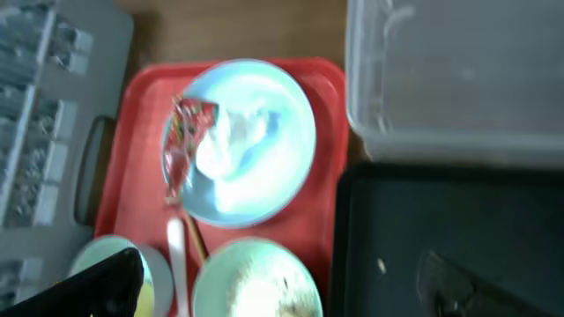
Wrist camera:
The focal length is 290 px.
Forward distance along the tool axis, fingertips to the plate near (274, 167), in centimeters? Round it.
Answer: about 21 cm
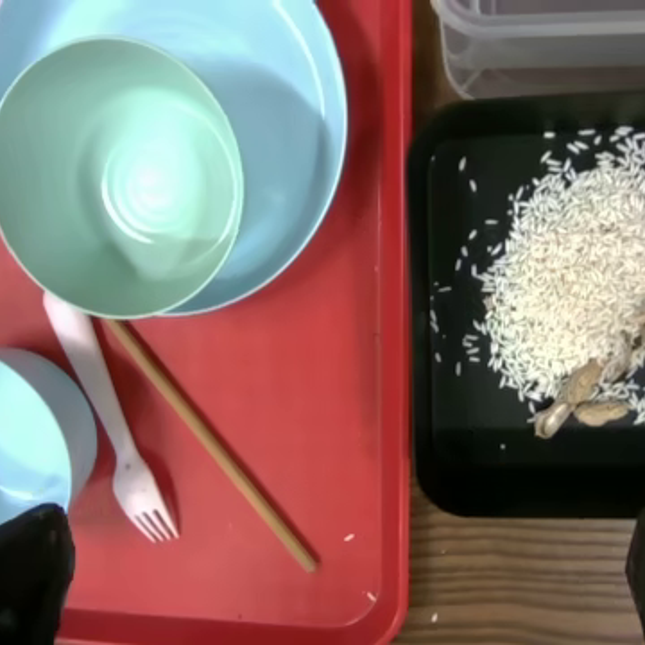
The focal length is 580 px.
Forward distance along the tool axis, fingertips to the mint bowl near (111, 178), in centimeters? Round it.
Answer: about 23 cm
